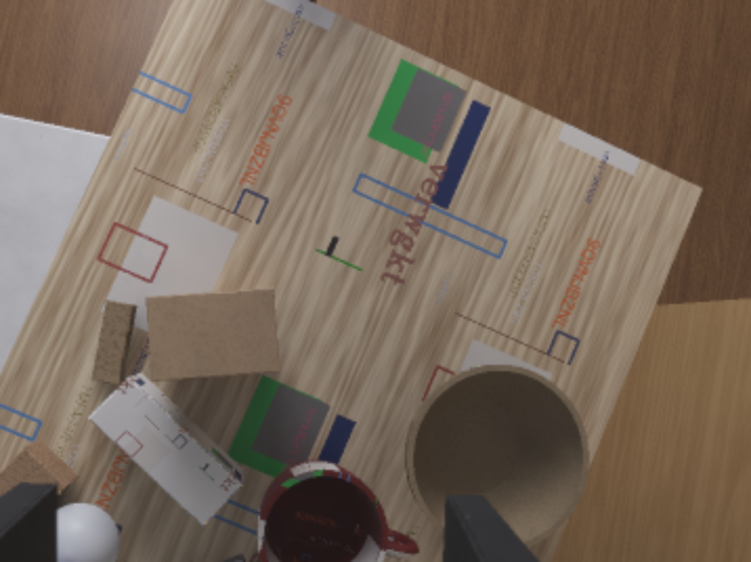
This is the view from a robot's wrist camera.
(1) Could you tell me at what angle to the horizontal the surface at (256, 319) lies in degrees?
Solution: 0°
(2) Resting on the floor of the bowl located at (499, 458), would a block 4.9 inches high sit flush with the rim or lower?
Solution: no
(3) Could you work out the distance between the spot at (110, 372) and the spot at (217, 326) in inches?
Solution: 5.1 inches
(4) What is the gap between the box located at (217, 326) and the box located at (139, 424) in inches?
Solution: 0.6 inches
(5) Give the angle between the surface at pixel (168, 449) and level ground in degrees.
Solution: 0°
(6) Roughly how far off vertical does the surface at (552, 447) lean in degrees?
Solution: 23°
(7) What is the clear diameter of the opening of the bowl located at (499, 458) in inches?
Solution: 4.7 inches
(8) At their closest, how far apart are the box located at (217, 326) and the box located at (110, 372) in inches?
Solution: 0.8 inches
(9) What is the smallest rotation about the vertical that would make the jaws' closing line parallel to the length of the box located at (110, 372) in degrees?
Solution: 81°
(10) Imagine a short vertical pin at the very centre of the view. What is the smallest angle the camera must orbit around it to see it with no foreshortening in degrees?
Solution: 79°
